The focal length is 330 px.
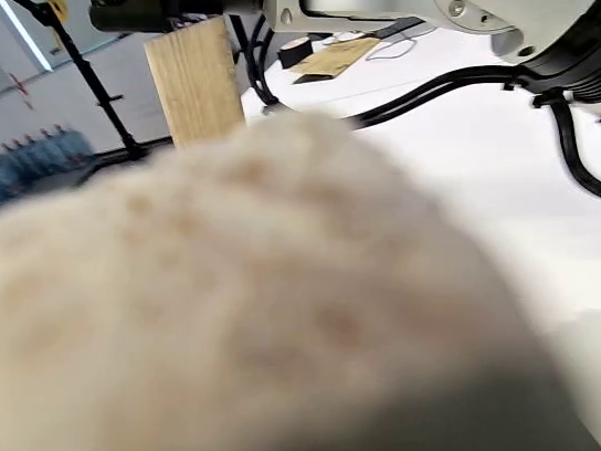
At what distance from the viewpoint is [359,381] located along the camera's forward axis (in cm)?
5.9

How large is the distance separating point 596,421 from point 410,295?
204 millimetres

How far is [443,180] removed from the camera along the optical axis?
0.401m

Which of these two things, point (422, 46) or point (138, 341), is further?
point (422, 46)

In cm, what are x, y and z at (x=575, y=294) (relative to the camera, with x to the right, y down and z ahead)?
(20.0, 5.1, 25.1)

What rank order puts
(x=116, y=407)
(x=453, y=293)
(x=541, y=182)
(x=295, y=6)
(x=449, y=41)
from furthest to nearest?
(x=449, y=41) → (x=541, y=182) → (x=295, y=6) → (x=453, y=293) → (x=116, y=407)

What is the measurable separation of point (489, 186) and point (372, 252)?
342 mm

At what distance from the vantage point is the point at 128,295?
6.9 centimetres

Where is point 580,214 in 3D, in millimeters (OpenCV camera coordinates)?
(245, -8, 307)

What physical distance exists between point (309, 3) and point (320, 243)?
0.102 meters

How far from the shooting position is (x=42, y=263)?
8.1 centimetres

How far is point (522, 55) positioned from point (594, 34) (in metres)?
0.026

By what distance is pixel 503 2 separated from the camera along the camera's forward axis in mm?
135

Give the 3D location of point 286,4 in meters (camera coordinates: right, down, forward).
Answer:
(-0.005, -0.083, 0.133)

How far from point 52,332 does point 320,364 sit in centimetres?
5.3

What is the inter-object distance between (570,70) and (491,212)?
202 millimetres

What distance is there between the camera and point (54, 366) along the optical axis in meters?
0.057

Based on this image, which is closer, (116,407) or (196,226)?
(116,407)

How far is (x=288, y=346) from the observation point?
0.210 ft

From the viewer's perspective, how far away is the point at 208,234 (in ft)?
0.279

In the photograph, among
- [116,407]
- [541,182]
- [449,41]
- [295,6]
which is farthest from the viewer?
[449,41]

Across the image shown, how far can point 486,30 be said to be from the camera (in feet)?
0.465
